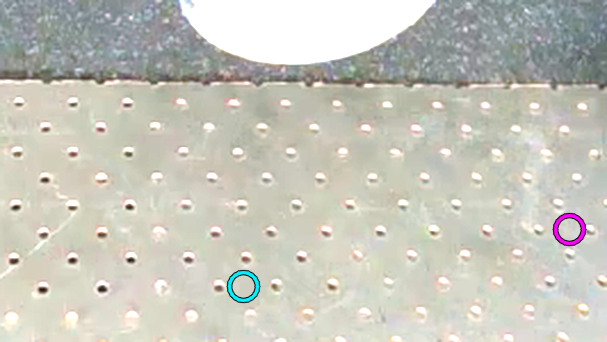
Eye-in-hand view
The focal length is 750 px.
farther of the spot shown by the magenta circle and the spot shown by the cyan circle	the spot shown by the magenta circle
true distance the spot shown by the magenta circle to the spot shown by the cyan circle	164 millimeters
